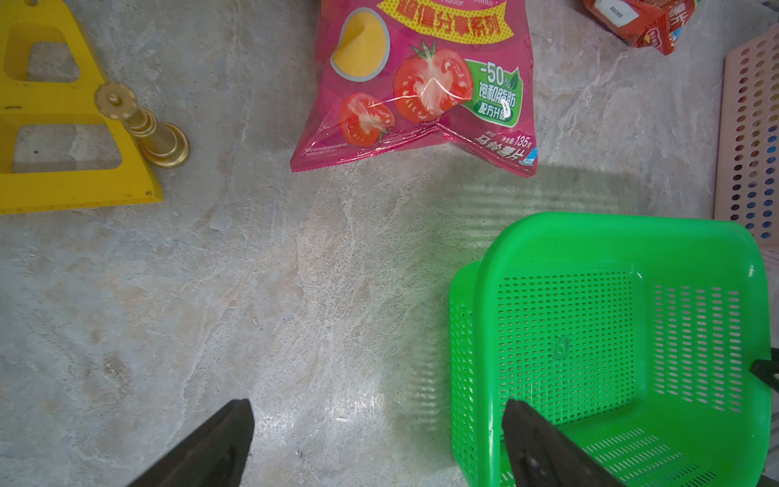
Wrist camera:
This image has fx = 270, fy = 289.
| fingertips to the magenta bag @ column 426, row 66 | 18.2 cm |
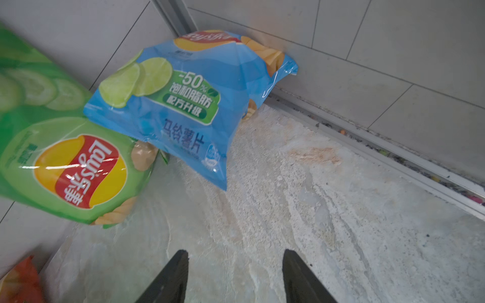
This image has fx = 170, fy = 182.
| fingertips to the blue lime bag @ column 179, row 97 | 12.3 cm |
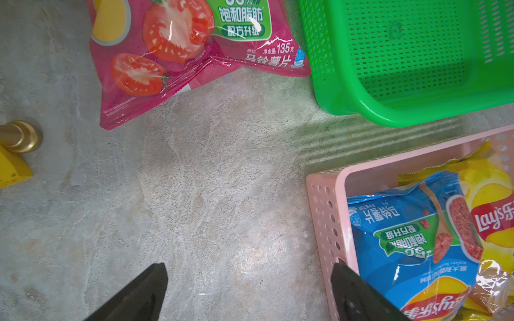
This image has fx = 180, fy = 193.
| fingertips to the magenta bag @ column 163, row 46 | 15.7 cm |
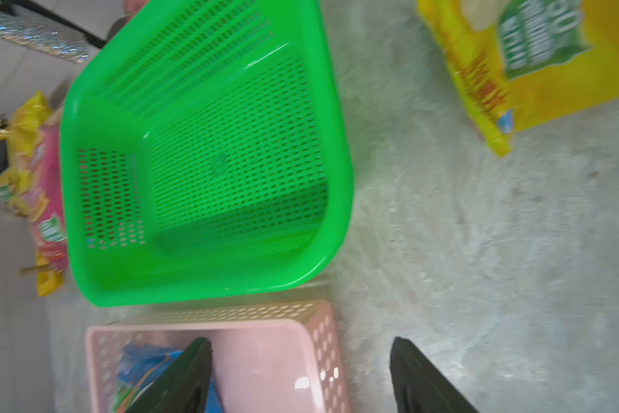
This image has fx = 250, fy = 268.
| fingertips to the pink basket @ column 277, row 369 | 23.8 cm |
